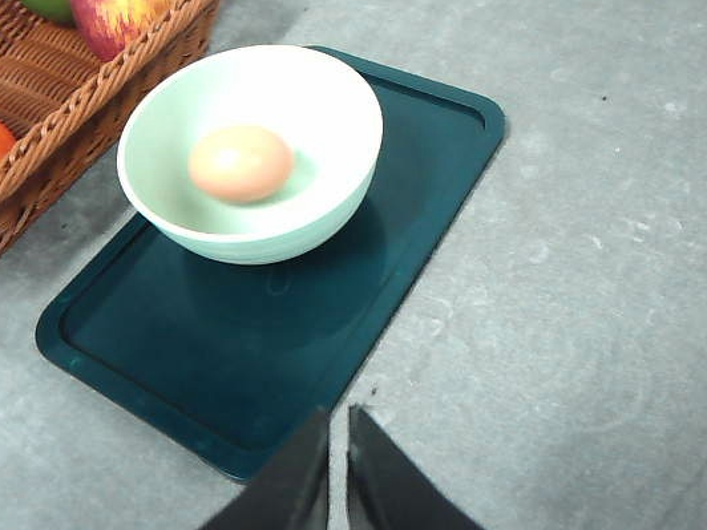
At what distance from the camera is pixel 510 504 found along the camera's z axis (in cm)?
25.5

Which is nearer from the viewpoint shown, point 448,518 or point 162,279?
point 448,518

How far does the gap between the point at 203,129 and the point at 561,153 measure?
0.207 metres

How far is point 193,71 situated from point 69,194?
4.60 inches

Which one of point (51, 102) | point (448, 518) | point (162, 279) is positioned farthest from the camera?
point (51, 102)

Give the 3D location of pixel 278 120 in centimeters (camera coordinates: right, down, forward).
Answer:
(-4.3, -8.3, 34.7)

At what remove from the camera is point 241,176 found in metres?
0.317

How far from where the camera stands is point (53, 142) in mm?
313

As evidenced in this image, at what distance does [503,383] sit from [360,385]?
0.067 meters

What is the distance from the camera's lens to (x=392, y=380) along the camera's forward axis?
28.9 centimetres

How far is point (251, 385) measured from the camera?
0.288 metres

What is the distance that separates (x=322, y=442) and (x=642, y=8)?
0.431 m

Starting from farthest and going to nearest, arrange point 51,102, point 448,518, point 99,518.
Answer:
point 51,102 > point 99,518 > point 448,518

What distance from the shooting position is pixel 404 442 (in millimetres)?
273

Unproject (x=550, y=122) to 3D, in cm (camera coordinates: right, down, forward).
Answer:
(12.0, -8.6, 37.3)

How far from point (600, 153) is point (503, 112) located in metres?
0.063

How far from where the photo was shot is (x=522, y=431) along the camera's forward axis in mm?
272

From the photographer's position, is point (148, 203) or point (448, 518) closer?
point (448, 518)

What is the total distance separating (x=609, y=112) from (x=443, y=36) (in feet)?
0.408

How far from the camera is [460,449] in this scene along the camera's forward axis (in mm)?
269

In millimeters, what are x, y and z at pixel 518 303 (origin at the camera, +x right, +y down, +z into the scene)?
(84, 20, 307)

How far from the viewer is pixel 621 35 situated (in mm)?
412

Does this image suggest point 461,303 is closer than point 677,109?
Yes
